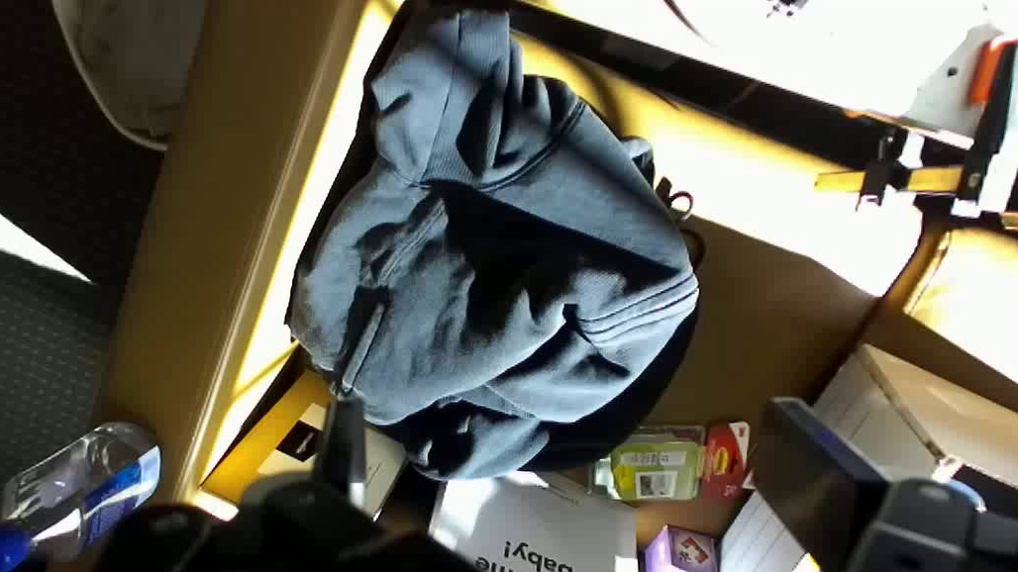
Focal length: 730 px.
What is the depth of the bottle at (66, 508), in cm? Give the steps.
Actual span ≈ 7.2 cm
Edge pixels: (39, 463), (88, 544)
Span in pixels = √((88 − 39)² + (544 − 463)²) = 95 px
Depth = focal length × actual span ÷ span in pixels = 730 × 7.2 ÷ 95 = 55.3 cm
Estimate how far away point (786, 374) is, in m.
0.80
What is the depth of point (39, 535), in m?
0.51
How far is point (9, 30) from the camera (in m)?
1.24
